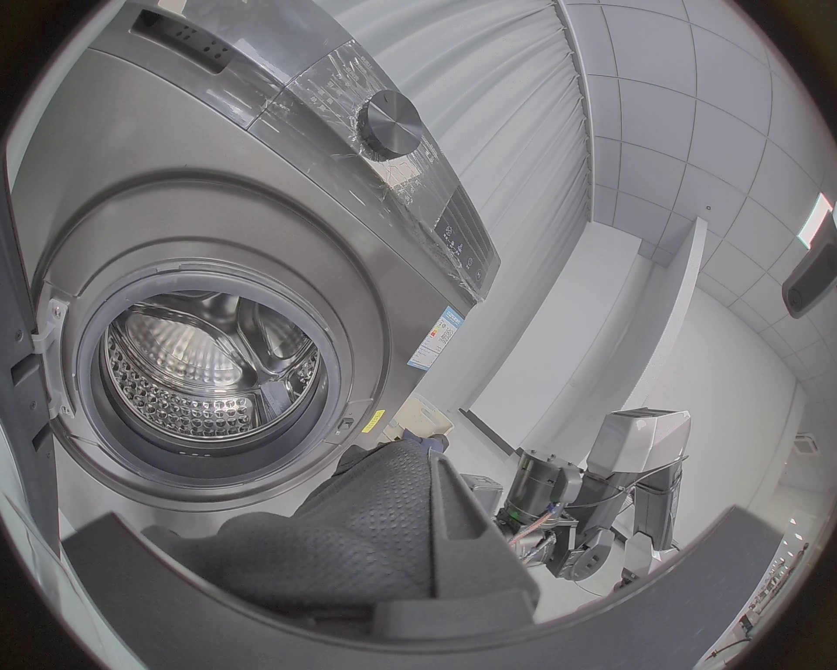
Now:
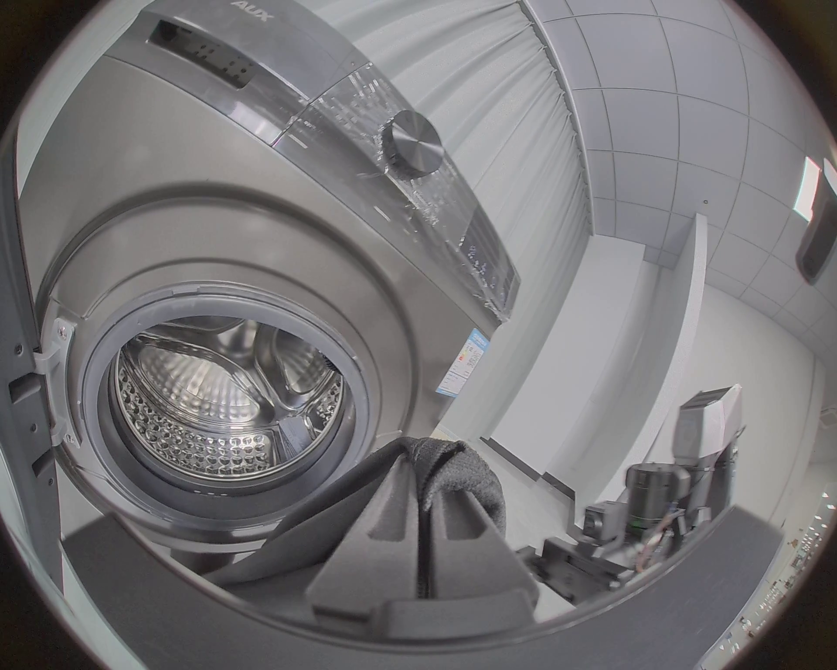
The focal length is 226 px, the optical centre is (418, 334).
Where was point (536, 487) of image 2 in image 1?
[509, 461]
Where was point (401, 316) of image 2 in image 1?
[373, 291]
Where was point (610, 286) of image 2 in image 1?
[600, 274]
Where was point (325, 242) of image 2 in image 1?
[299, 221]
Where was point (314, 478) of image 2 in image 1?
[291, 439]
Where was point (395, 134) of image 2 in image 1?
[371, 115]
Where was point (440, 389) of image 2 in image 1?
[411, 362]
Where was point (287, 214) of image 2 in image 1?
[263, 195]
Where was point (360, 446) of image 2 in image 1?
[333, 411]
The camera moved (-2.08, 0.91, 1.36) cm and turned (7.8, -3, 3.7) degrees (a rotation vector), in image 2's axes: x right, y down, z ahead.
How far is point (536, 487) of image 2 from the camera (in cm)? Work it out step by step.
In image 1: (509, 461)
Lens distortion: too large to triangulate
Estimated depth ~ 173.6 cm
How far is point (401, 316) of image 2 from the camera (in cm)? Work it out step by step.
In image 1: (373, 291)
Lens distortion: small
Without the rotation = (373, 291) rotated by (-7.8, 3, -3.7) degrees = (384, 325)
Shift in x = 384 - 401 = -17 px
Pixels from centre = 384 - 418 = -34 px
Depth = (focal length * move right - pixels from centre * move ahead) / shift = (226 * (-2.08) - (-34) * 1.36) / (-17) = (-470.08 - (-46.24)) / (-17) = -423.84 / (-17) = 24.9 cm
